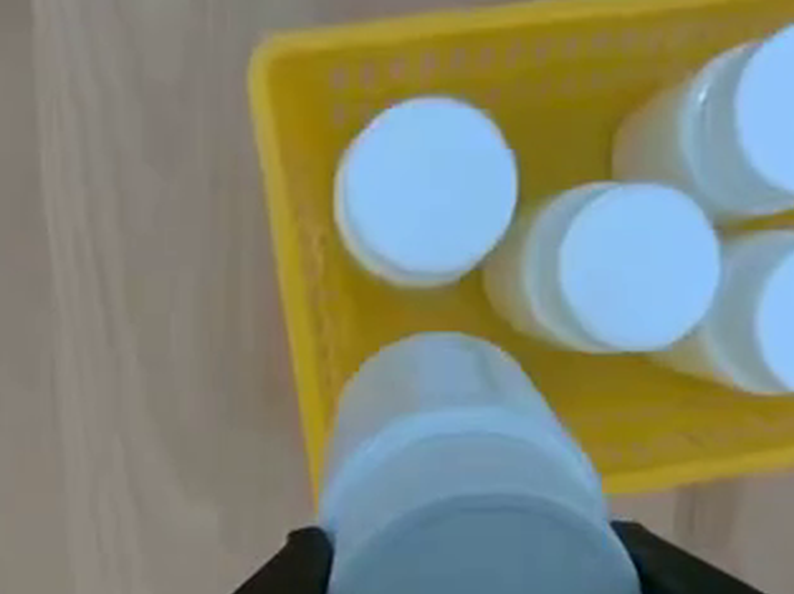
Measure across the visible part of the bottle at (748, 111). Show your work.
Actual size ≈ 3.4 cm
Endpoints: (725, 53), (786, 208)
Size in the image = √((786 - 725)² + (208 - 53)²) = 167 px
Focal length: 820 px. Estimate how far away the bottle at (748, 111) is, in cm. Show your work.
Depth = focal length · actual size / size in the image = 820 · 3.4 / 167 = 16.7 cm
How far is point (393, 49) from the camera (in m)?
0.17
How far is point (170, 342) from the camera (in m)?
0.22
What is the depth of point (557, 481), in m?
0.09
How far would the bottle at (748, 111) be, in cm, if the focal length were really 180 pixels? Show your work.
Depth = focal length · actual size / size in the image = 180 · 3.4 / 167 = 3.7 cm
